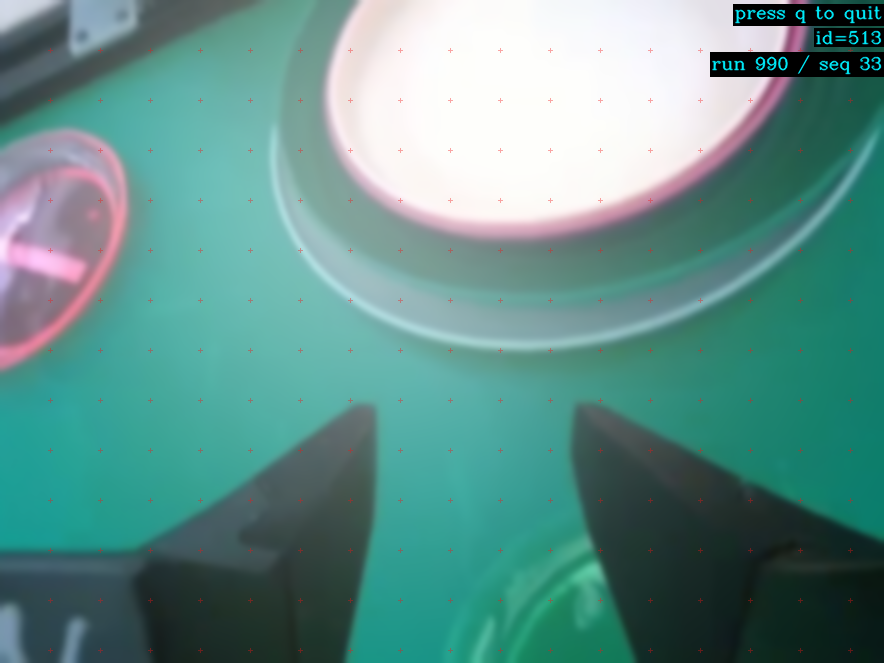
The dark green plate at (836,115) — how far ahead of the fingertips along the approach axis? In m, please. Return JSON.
{"answer_m": 0.115}

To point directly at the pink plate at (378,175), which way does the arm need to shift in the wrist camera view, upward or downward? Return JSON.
{"answer": "up"}

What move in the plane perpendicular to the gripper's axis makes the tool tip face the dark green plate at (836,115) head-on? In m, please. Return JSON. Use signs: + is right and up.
{"right_m": 0.129, "up_m": 0.058}

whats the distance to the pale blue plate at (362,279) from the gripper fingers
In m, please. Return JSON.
{"answer_m": 0.145}

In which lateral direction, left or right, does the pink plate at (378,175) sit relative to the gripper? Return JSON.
{"answer": "left"}

